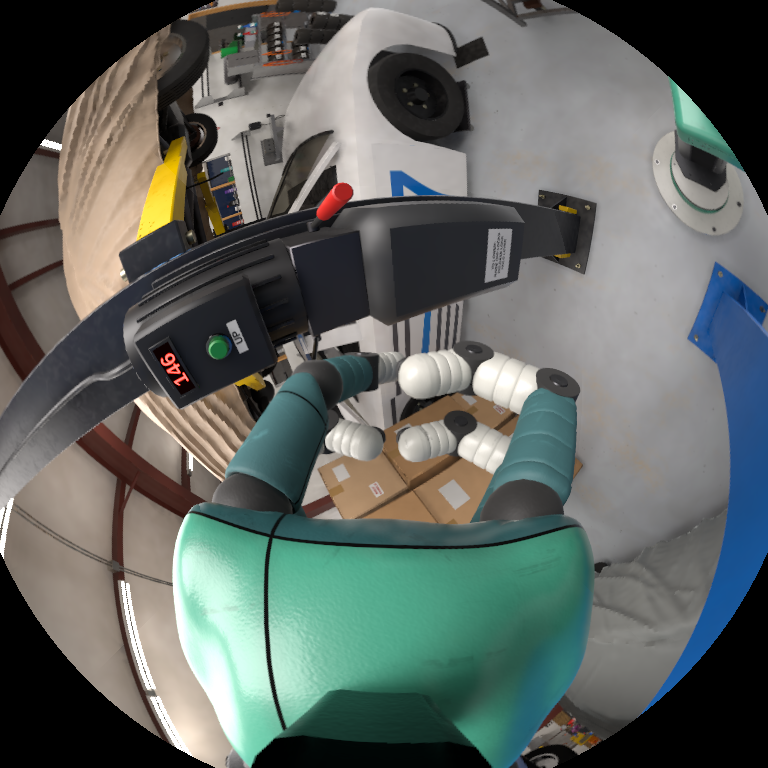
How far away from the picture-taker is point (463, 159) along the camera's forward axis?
43.51 inches

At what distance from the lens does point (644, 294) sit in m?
0.712

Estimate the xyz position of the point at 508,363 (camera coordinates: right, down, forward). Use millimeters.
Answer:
(44, -7, 81)

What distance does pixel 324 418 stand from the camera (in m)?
0.070

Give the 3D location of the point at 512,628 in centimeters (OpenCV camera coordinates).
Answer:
(1.6, 3.0, 1.8)

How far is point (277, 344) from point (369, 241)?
207 mm

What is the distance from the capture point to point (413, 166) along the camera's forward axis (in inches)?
40.52

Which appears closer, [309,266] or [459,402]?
[309,266]

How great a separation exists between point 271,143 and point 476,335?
4.138 metres

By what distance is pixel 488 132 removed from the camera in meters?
0.932

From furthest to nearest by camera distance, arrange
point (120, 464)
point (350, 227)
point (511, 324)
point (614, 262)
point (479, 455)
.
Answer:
point (120, 464)
point (511, 324)
point (614, 262)
point (350, 227)
point (479, 455)

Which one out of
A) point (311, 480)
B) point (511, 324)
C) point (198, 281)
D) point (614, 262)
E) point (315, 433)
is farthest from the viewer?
point (311, 480)

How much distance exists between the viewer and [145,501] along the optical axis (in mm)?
2269

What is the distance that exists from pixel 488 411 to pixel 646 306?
4.647 feet

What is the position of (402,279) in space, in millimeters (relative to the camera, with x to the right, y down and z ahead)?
(27, -155, 352)

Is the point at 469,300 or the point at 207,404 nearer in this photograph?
the point at 207,404

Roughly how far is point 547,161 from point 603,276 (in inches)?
28.04

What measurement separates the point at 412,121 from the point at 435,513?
231.7cm

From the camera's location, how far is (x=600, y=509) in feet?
4.334

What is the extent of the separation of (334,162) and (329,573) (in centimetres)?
162.8

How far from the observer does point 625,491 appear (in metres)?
1.087

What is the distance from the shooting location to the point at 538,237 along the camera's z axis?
2.462 feet

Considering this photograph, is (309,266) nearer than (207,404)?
Yes
